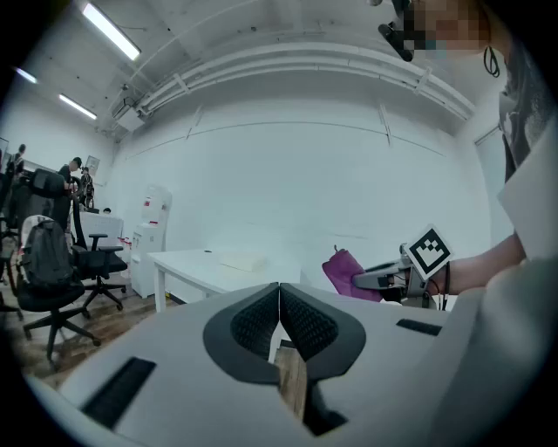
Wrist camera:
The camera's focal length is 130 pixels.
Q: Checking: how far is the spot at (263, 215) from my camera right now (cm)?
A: 114.9 centimeters.
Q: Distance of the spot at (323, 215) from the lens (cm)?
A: 105.9 centimeters.
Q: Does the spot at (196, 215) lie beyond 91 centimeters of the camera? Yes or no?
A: Yes.
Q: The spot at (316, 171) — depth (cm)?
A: 111.7 centimeters.
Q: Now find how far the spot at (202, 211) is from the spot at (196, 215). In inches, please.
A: 3.6 inches.
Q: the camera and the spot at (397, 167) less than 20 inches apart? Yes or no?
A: No.
